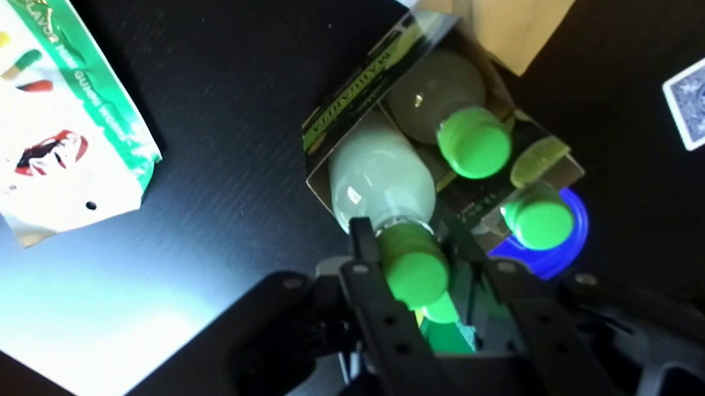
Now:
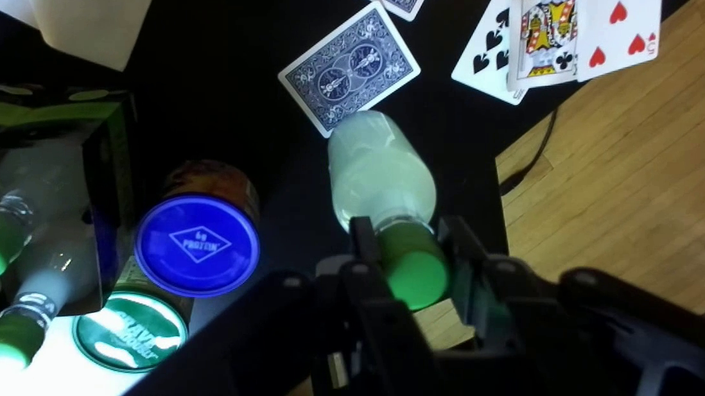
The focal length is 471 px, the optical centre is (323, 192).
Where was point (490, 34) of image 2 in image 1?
out of view
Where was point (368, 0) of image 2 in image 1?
out of view
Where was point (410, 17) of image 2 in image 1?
out of view
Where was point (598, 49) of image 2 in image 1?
out of view
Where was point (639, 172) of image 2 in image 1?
out of view
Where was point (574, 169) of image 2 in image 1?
out of view
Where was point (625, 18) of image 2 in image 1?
out of view
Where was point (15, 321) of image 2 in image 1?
hidden
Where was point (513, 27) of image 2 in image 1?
out of view
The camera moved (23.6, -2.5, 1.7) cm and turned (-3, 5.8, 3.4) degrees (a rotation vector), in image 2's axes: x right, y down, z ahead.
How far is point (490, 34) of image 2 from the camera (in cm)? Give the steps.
In image 1: out of view, so can't triangulate
Depth: about 33.9 cm
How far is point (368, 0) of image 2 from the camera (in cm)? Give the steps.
In image 1: out of view, so can't triangulate
Depth: about 32.1 cm
